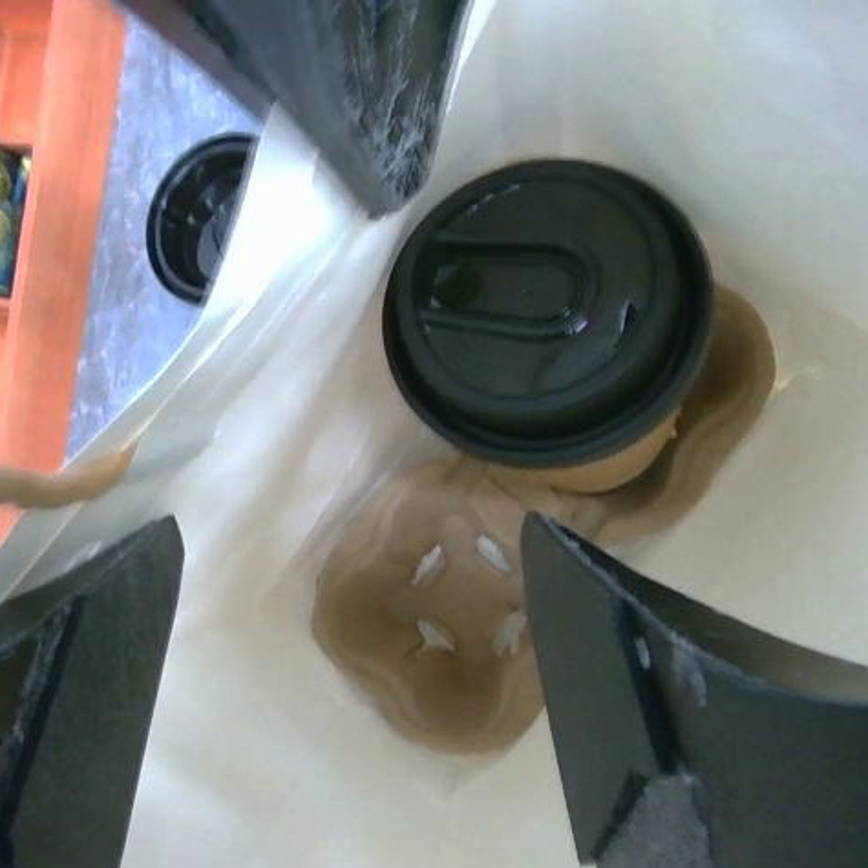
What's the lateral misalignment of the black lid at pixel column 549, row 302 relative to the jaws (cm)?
right: 5.6 cm
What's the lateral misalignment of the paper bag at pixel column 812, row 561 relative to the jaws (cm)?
right: 18.7 cm
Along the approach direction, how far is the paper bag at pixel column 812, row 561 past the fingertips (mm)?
64 mm
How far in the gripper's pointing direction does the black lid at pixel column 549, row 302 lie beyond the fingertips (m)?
0.076 m
